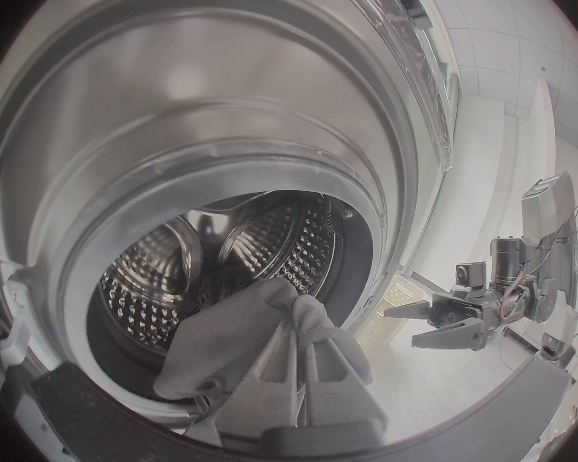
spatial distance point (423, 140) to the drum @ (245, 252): 15.4 in.
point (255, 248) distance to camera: 16.4 in.
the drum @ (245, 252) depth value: 15.8 in.
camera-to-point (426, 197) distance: 8.0 in.
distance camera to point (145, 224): 2.0 in.
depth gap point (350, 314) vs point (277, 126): 6.4 in.
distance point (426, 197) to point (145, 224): 11.8 in.
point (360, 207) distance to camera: 4.7 in.
